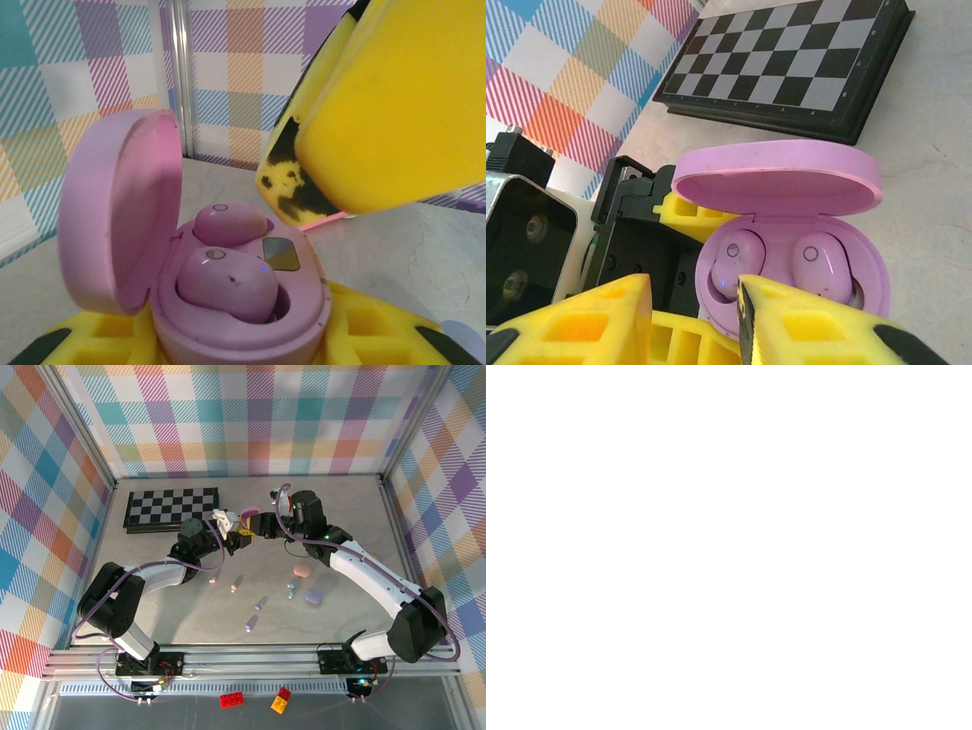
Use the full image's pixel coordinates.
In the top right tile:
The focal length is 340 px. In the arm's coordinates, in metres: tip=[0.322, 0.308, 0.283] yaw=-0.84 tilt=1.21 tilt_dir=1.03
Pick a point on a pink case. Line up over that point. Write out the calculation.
Pink case: pixel (779, 180)
Spot straight below the gripper: (735, 308)
Error right in the picture: about 0.029 m
Error up in the picture: about 0.026 m
Picture right, in the arm's axes = (cos(yaw), sin(yaw)) = (cos(-0.84), sin(-0.84)) = (0.667, -0.745)
Picture up, in the arm's axes = (-sin(yaw), cos(yaw)) = (0.745, 0.667)
Move = error right * picture right + error up * picture up = 0.029 * (0.667, -0.745) + 0.026 * (0.745, 0.667) = (0.039, -0.004) m
Target = tip + move = (0.322, 0.308) + (0.039, -0.004) = (0.361, 0.304) m
Distance to move = sqrt(0.039^2 + (-0.004)^2) = 0.039 m
Lined up to begin with (within 0.02 m)? 0.039 >= 0.02, so no
